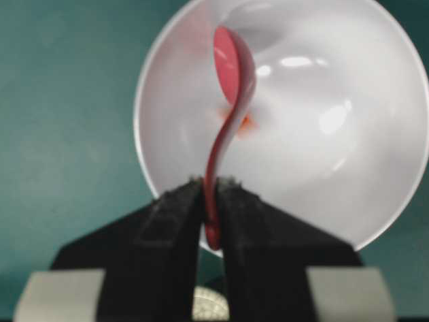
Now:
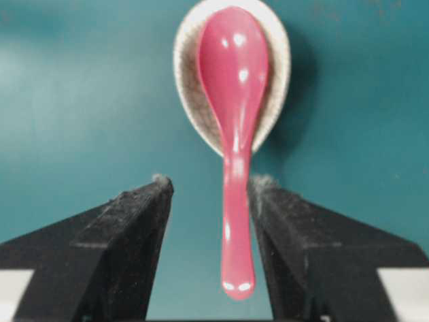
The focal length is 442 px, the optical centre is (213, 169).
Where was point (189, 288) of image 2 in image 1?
out of view
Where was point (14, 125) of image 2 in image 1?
out of view
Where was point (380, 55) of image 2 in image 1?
hidden
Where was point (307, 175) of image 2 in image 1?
out of view
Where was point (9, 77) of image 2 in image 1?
out of view
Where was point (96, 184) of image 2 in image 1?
out of view
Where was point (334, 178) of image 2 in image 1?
out of view
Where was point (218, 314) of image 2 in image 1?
out of view
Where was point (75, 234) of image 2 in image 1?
on the gripper
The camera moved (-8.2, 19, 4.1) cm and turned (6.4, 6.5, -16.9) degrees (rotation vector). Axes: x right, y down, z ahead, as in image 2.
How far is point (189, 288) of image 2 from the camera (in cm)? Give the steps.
Same point in image 1: out of view, so can't triangulate
Estimated depth ~ 26.6 cm
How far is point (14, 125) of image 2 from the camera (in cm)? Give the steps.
Same point in image 1: out of view, so can't triangulate
Estimated depth ~ 29.4 cm
